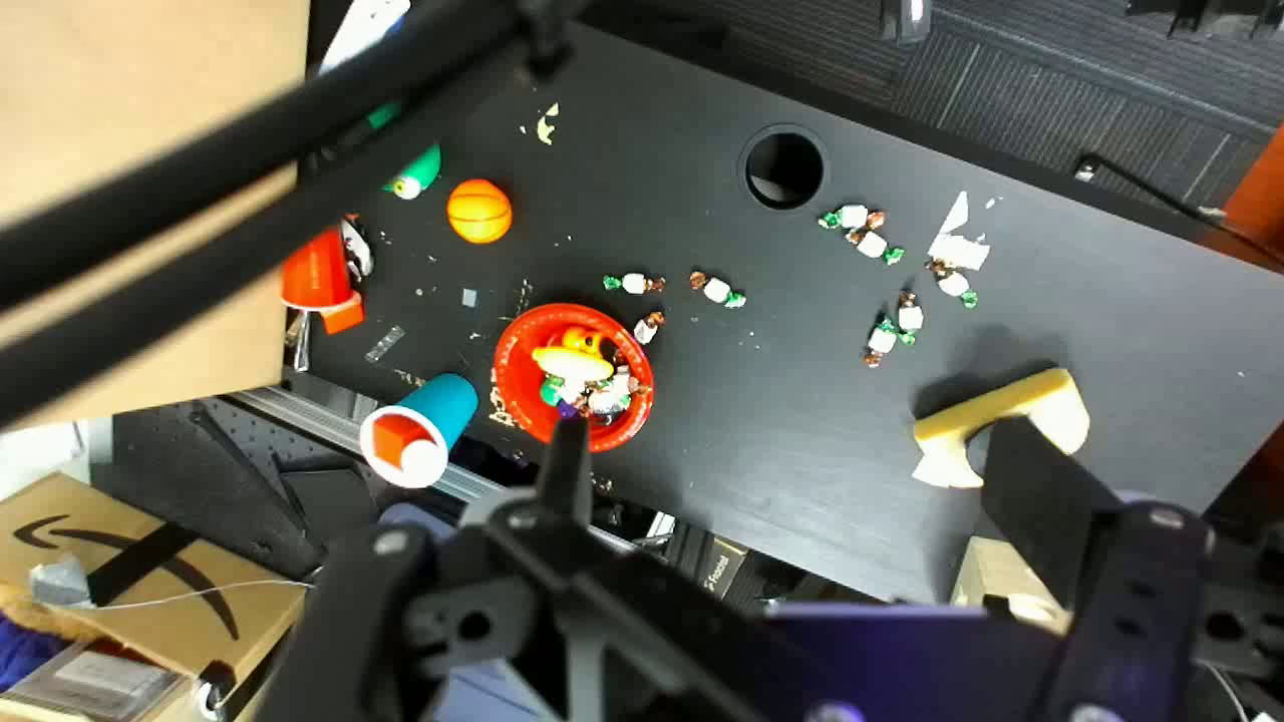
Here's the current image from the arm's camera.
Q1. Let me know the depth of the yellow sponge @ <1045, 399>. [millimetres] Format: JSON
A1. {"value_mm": 693}

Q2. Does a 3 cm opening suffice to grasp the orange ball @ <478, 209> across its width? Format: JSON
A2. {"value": false}

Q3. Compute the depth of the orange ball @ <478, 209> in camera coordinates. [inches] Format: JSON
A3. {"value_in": 28.9}

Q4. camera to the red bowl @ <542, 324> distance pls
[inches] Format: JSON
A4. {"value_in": 30.3}

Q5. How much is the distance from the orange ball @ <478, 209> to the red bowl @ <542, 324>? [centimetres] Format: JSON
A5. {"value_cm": 13.2}

